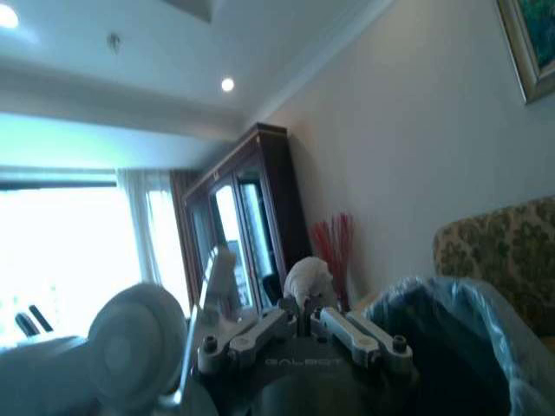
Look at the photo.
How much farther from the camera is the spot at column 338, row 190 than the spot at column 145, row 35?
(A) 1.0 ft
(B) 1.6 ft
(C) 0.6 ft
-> (B)
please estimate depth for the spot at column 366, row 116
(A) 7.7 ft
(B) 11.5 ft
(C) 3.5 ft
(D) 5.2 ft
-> (A)
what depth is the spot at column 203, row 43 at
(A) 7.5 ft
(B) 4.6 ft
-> (A)
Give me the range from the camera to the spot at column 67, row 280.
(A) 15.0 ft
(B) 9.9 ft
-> (B)
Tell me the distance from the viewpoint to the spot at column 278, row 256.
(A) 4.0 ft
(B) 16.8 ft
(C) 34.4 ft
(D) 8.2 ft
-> (D)
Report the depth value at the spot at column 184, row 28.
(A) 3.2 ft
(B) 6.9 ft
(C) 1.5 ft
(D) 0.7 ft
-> (B)
